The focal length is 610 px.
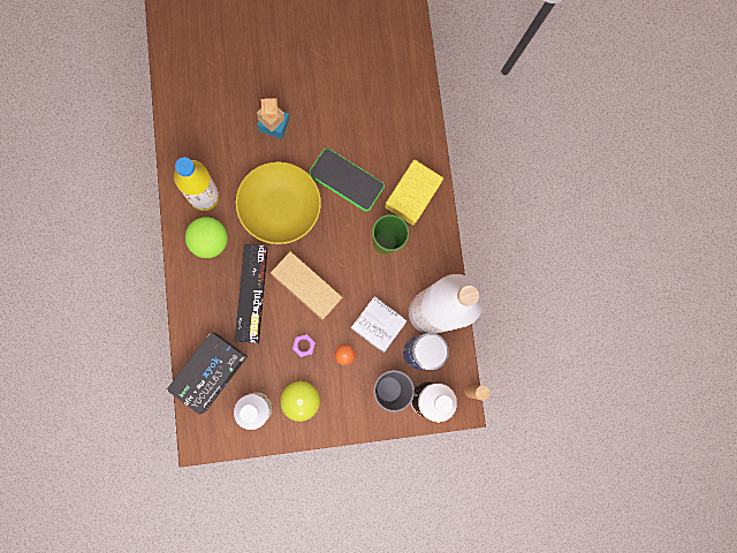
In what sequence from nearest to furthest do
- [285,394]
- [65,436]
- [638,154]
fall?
[285,394], [65,436], [638,154]

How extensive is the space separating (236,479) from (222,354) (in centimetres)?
90.7

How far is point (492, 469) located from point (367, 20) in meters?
1.380

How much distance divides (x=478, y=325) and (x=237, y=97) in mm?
1111

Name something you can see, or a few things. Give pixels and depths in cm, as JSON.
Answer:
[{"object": "sponge", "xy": [413, 192], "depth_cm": 121.7}, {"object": "cup", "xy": [394, 391], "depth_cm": 119.4}, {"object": "bottle", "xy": [196, 183], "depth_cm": 107.0}, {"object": "box", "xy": [251, 294], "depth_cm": 116.4}]

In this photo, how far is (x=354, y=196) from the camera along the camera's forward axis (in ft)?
4.057

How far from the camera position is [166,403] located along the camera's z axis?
1.880m

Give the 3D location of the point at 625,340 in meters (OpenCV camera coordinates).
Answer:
(0.859, 0.213, 2.040)

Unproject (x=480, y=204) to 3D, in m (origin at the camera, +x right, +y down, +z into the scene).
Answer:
(0.379, -0.243, 2.061)

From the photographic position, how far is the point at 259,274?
1.171 metres

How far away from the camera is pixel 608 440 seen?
1987 millimetres

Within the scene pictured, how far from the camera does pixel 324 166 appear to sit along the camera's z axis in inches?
48.81

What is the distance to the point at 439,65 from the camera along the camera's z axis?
2.118m

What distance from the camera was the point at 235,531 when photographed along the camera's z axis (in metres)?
1.846

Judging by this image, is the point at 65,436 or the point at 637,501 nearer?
the point at 65,436

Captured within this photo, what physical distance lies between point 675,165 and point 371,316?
1512mm

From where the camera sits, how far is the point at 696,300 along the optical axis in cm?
208.2

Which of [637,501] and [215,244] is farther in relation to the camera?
[637,501]
